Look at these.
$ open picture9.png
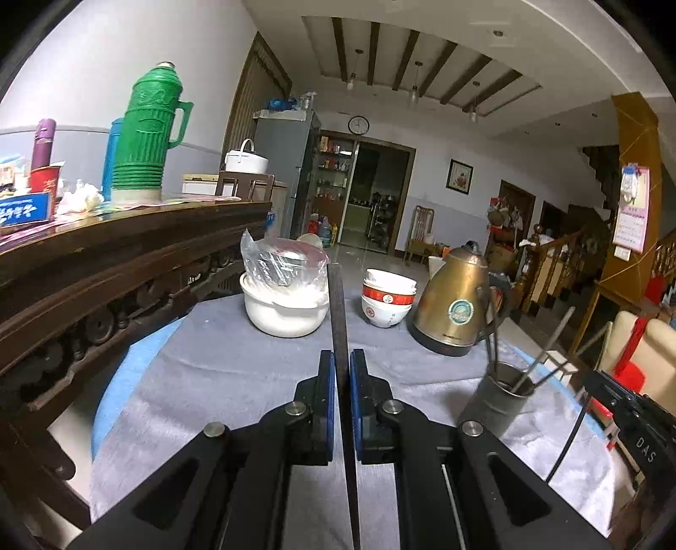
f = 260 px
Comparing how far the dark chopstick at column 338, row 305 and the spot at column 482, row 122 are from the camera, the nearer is the dark chopstick at column 338, row 305.
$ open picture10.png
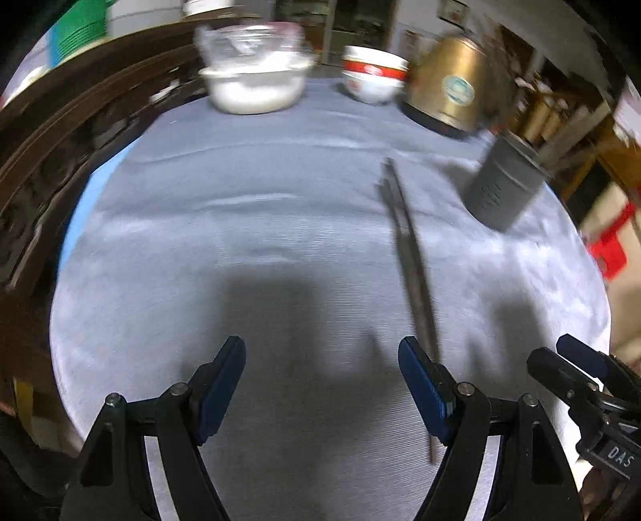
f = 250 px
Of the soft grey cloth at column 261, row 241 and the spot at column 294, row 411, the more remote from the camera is the soft grey cloth at column 261, row 241.
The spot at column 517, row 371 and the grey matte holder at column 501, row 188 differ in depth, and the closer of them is the spot at column 517, row 371.
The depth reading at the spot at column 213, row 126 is 0.3 meters.
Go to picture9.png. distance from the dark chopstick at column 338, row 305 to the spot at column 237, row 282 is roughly 0.7 meters
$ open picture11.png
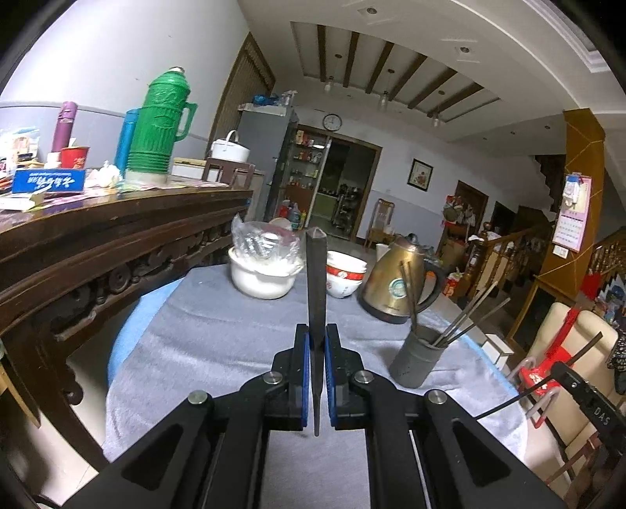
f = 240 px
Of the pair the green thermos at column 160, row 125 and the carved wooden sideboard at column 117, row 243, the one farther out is the green thermos.
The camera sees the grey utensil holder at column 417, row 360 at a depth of 0.4 meters.
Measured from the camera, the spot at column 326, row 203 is 5.1 meters away.
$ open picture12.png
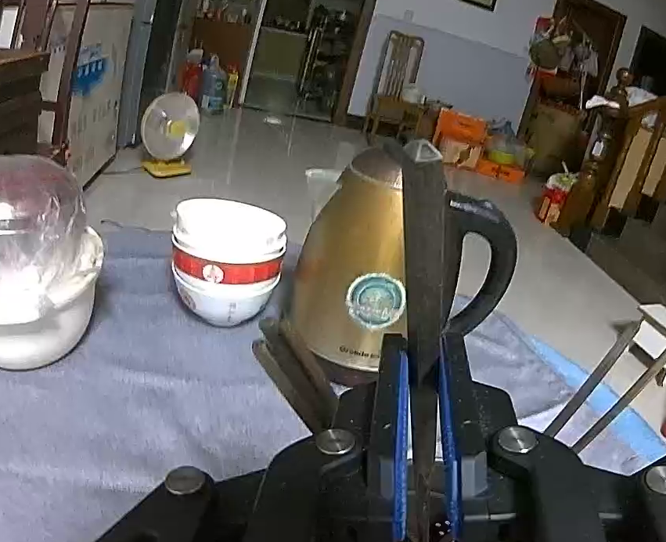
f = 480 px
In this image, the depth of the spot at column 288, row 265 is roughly 0.6 meters.
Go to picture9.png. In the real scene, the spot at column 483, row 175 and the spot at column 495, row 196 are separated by 0.5 meters, point to point.
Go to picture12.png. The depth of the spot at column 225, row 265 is 0.4 meters.
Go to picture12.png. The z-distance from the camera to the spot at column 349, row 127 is 4.5 meters.
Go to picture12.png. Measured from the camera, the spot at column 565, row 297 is 2.2 meters away.
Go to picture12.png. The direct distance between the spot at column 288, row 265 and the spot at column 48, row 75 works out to 1.2 meters.
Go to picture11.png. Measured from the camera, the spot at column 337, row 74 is 2.9 meters away.
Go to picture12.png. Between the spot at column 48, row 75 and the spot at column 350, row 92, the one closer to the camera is the spot at column 48, row 75.
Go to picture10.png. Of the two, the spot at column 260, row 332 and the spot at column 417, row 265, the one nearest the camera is the spot at column 260, row 332.
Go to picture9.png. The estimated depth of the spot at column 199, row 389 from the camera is 0.3 meters.
